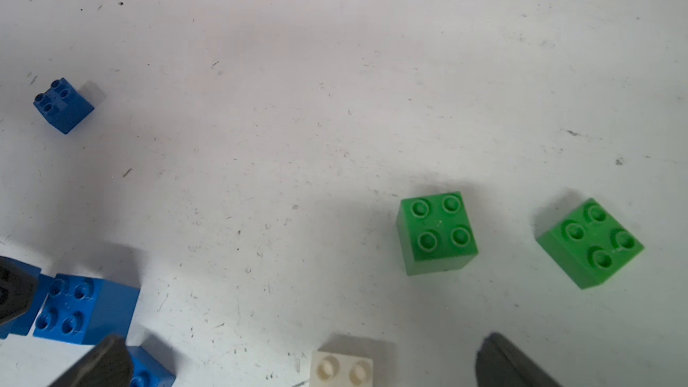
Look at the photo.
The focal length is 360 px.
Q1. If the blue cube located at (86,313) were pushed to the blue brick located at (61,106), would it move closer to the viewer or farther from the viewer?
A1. Farther

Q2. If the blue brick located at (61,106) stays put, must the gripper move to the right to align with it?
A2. No

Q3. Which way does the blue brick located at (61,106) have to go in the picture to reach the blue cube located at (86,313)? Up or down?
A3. Down

